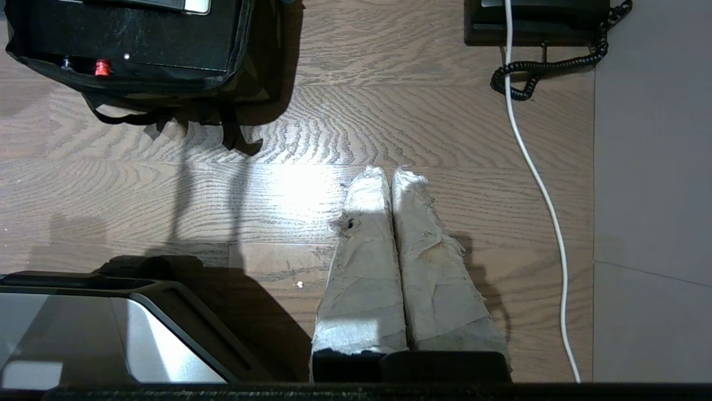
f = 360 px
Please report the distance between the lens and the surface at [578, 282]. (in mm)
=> approx. 600 millimetres
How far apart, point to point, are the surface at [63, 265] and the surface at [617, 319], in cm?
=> approx. 90.4 centimetres
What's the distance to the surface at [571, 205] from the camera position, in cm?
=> approx. 59.4 centimetres
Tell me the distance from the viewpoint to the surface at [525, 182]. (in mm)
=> approx. 595 millimetres
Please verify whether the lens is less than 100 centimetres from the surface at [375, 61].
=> yes
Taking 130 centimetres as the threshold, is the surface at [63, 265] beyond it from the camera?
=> no
